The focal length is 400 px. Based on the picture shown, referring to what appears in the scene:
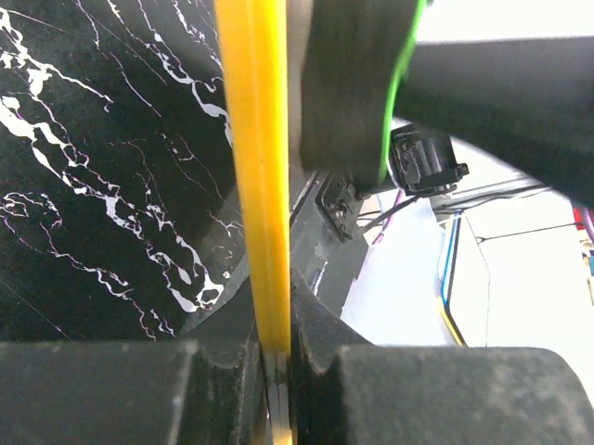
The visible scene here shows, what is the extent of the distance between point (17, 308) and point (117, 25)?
0.206m

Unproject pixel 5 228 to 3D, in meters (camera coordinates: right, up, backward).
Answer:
(-0.152, -0.003, -0.202)

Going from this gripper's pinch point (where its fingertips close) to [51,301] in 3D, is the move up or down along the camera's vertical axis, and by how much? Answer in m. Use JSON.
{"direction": "down", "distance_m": 0.024}

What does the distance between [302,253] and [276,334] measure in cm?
34.0

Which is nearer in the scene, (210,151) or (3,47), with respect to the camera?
(3,47)

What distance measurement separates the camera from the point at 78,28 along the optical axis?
0.259 meters

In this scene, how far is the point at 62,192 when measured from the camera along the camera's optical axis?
23.0 centimetres

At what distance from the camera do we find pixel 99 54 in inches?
10.57

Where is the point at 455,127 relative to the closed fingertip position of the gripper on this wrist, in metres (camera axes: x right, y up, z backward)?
(0.036, 0.036, 0.076)

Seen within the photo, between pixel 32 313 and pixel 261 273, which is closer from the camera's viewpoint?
pixel 261 273

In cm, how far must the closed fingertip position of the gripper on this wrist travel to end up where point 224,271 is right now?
18.4

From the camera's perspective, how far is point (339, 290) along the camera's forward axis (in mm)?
460

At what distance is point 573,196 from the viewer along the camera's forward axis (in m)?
0.069

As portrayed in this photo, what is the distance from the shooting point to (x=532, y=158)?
0.069 m

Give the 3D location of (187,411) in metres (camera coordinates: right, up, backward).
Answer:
(-0.009, -0.016, -0.034)

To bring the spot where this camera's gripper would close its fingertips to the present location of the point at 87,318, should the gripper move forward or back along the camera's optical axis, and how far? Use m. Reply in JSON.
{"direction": "forward", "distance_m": 0.079}

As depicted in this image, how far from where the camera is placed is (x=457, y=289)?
0.787m

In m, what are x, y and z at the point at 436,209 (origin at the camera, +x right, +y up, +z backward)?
(0.285, 0.025, -0.831)

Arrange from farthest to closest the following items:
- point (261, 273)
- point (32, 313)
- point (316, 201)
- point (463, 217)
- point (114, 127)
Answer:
point (463, 217)
point (316, 201)
point (114, 127)
point (32, 313)
point (261, 273)

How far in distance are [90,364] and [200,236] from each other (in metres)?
0.286

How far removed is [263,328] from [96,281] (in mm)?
198

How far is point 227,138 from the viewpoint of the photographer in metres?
0.358

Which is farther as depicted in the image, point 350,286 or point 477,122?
point 350,286

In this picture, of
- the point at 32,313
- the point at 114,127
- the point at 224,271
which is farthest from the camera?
the point at 224,271

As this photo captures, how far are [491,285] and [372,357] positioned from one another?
1.121 meters

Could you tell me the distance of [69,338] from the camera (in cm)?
21.8

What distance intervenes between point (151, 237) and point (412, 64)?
23.8 cm
